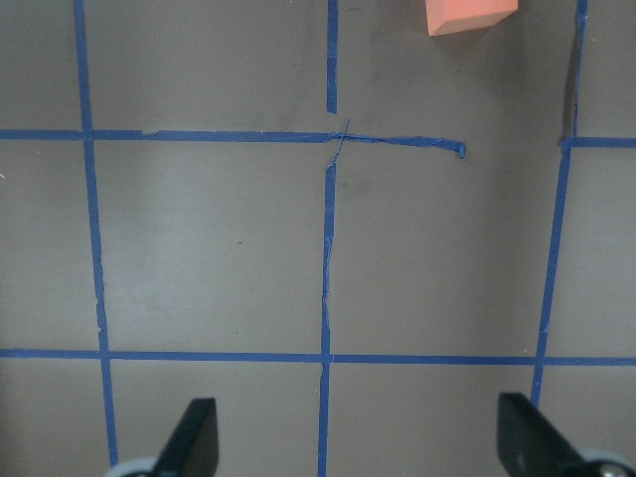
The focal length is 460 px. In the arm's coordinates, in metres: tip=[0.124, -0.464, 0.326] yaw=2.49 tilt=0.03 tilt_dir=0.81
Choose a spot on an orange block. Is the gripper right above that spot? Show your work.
Orange block: pixel (444, 20)
Where the gripper would land: (333, 250)
Offset right in the picture ≈ 0.099 m
Offset up in the picture ≈ 0.207 m
Picture right, in the arm's axes = (cos(yaw), sin(yaw)) = (cos(2.49), sin(2.49)) = (-0.795, 0.606)
Picture up, in the arm's axes = (-sin(yaw), cos(yaw)) = (-0.606, -0.795)
Move = offset right × picture right + offset up × picture up = 0.099 × (-0.795, 0.606) + 0.207 × (-0.606, -0.795) = (-0.204, -0.105) m
New position = tip + move = (0.124, -0.464) + (-0.204, -0.105) = (-0.080, -0.569) m
Length of the move = √((-0.204)² + (-0.105)²) = 0.229 m
Lined up (within 0.02 m)? 0.229 ≥ 0.02, so no
